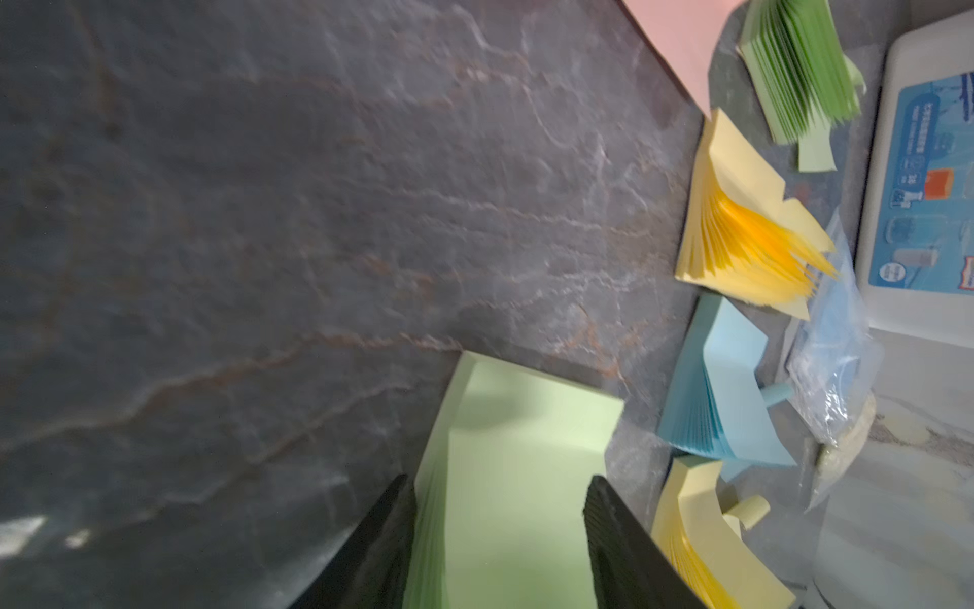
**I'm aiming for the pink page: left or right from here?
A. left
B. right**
B

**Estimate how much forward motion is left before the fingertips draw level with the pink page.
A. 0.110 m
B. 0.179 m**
A

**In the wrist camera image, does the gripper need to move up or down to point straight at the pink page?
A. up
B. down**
A

